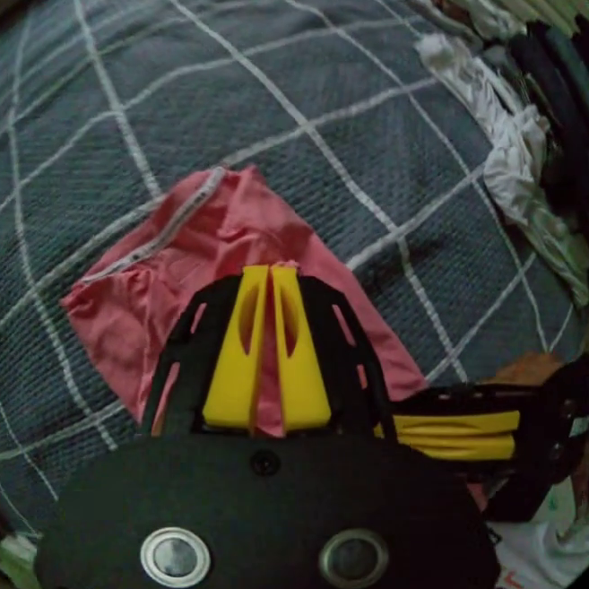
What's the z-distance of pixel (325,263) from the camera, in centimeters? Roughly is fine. ~22 centimeters
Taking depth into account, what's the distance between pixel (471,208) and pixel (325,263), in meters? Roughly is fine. ~0.22 meters
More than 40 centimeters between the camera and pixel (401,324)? no
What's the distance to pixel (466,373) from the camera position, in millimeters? ~254 millimeters
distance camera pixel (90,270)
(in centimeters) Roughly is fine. ~19 centimeters
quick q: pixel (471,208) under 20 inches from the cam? yes
